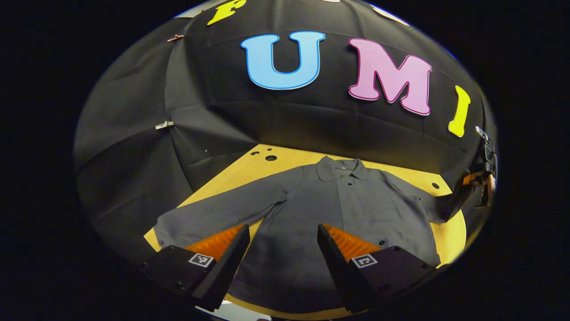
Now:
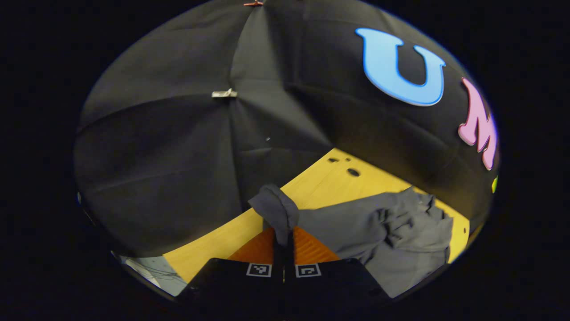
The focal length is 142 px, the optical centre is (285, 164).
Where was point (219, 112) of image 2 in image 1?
[165, 139]
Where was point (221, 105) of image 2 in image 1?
[165, 134]
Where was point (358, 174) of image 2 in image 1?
[275, 158]
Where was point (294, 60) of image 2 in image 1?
[206, 85]
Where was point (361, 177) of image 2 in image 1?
[278, 159]
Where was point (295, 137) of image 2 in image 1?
[223, 143]
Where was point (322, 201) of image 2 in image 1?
[239, 183]
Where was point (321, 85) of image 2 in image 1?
[228, 99]
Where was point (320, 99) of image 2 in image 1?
[230, 109]
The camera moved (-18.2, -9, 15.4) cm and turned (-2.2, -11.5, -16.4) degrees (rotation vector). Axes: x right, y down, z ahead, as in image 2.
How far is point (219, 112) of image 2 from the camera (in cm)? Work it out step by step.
Match in image 1: (165, 139)
Lens distortion: too large to triangulate
Depth ~ 48.7 cm
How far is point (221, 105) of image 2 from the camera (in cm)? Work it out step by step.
Match in image 1: (165, 134)
Lens distortion: too large to triangulate
Depth ~ 47.9 cm
